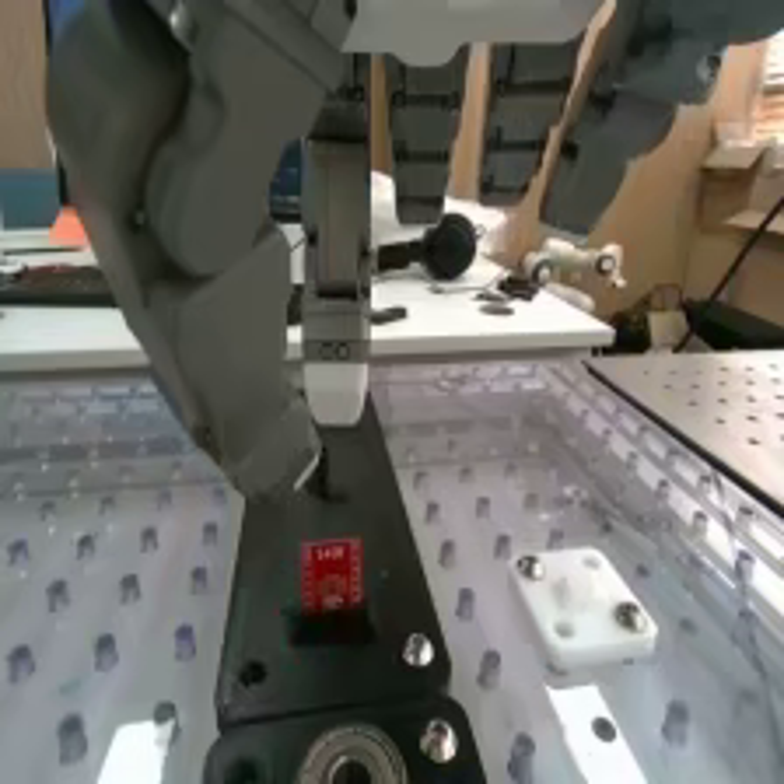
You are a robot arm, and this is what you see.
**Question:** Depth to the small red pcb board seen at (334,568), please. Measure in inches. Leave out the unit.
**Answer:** 6.1

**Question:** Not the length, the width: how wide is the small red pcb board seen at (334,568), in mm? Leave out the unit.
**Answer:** 19

